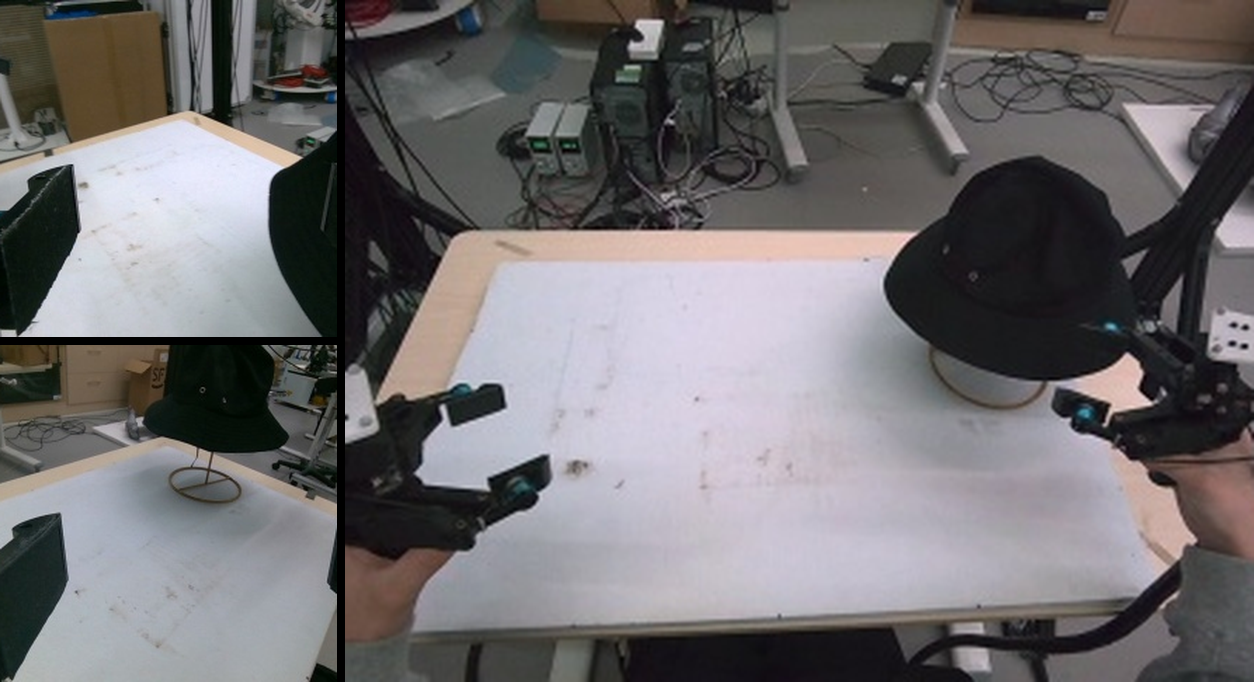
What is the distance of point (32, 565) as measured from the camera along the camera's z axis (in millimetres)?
71

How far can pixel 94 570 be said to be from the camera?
40.8 centimetres

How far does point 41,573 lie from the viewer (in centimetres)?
7.5

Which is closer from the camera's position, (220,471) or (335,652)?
(220,471)

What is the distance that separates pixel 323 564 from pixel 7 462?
6.719 ft

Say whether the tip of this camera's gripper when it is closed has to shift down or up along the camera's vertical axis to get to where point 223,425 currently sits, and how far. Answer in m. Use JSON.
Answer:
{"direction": "up", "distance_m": 0.156}

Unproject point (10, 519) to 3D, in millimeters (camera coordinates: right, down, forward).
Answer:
(-248, 10, 476)

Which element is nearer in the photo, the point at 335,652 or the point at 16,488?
the point at 16,488

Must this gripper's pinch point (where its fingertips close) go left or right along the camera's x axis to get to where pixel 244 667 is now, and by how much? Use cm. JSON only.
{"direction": "right", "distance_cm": 7.2}

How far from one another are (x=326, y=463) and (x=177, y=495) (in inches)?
106.14

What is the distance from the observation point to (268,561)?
477mm

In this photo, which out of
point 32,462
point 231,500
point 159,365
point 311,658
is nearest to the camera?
point 311,658

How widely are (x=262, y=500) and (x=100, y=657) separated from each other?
0.47m

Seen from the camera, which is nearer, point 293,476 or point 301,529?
point 301,529

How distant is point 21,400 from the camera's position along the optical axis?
262.1 cm

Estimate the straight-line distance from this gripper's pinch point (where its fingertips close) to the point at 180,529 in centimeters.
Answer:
40.5

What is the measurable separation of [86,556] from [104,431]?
8.038 feet

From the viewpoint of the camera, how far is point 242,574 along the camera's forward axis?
0.44 m

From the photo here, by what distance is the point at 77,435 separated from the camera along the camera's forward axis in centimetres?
259.7

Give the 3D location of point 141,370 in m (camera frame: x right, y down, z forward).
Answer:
(-0.271, -1.406, 2.997)

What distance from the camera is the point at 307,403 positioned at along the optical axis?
14.596ft

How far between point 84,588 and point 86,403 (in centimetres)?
306.6

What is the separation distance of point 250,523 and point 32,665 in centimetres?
41.3

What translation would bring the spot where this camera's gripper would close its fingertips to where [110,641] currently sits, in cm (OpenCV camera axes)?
(-7.1, 13.0, 21.1)

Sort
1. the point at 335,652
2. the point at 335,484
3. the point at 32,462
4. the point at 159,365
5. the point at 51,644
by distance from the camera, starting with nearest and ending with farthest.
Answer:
1. the point at 51,644
2. the point at 335,652
3. the point at 32,462
4. the point at 335,484
5. the point at 159,365

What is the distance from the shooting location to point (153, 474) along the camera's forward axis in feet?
2.23

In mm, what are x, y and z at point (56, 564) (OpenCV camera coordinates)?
(-31, 14, 84)
